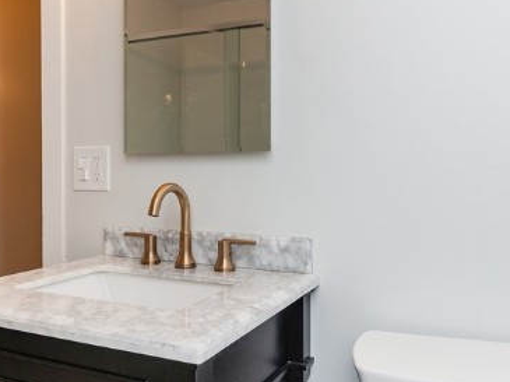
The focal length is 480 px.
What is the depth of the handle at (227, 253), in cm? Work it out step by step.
Edges: (217, 244), (256, 243)
Physical size ≈ 9.1 cm
Size in the image = √((256 - 217)² + (244 - 243)²) = 39 px
Depth = focal length × physical size / size in the image = 480 × 9.1 / 39 = 112.0 cm
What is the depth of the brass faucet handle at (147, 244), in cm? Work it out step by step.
Edges: (123, 236), (156, 236)
Physical size ≈ 8.4 cm
Size in the image = 156 - 123 = 33 px
Depth = focal length × physical size / size in the image = 480 × 8.4 / 33 = 122.2 cm
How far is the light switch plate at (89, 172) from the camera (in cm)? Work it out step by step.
Edges: (91, 146), (91, 192)
Physical size ≈ 12.8 cm
Size in the image = 192 - 146 = 46 px
Depth = focal length × physical size / size in the image = 480 × 12.8 / 46 = 133.6 cm
